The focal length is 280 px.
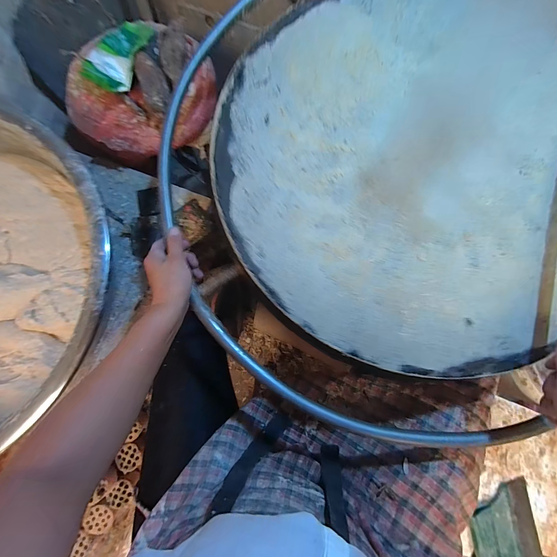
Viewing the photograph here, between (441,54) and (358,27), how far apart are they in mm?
140

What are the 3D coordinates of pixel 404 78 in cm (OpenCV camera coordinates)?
(19.6, -31.1, 42.8)

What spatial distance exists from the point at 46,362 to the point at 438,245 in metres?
0.636

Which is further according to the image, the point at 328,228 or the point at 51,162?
the point at 51,162

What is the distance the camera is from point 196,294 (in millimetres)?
400

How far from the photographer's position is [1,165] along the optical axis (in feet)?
1.704

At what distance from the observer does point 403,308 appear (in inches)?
14.58

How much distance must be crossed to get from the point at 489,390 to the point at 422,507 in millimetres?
217

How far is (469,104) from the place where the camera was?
0.424 meters

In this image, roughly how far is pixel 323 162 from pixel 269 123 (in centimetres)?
10.3

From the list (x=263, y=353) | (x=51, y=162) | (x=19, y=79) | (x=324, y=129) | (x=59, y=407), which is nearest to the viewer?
(x=59, y=407)

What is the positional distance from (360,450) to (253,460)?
186 mm

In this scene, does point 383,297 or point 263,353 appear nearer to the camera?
point 383,297

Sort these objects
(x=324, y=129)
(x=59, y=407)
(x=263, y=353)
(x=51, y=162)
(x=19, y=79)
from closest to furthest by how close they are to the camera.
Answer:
(x=59, y=407) < (x=324, y=129) < (x=51, y=162) < (x=19, y=79) < (x=263, y=353)

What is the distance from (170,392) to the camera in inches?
18.90

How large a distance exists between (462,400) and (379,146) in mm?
425

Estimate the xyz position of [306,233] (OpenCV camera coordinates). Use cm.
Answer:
(4.0, -6.3, 38.6)

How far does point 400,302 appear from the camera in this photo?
0.371 meters

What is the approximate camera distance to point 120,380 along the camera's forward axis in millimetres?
314

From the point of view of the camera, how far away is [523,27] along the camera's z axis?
0.449 meters

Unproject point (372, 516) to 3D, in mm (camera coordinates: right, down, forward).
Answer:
(137, 349, 404)

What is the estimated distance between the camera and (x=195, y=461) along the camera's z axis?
42.8 centimetres
